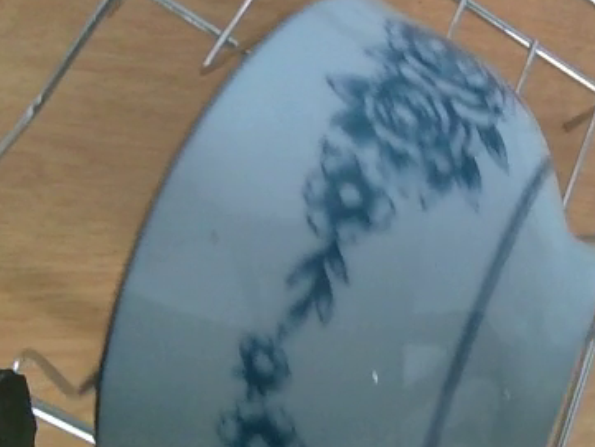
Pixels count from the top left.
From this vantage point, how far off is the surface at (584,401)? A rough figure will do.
I'd say 23 cm.

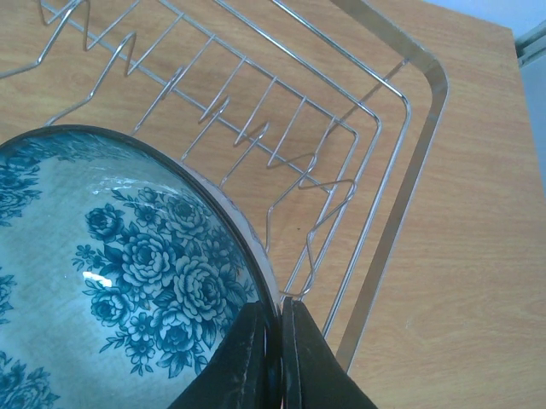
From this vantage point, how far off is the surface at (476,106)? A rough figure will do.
I'd say 39 cm.

